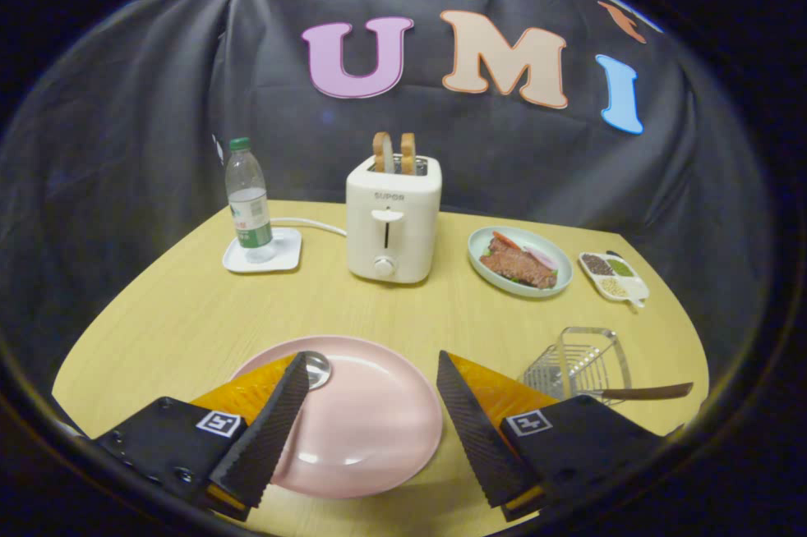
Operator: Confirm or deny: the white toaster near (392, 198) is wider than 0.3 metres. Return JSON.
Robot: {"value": false}
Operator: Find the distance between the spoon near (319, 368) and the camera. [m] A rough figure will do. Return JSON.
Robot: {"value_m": 0.26}
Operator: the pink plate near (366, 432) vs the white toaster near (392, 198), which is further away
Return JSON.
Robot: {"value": "white toaster"}
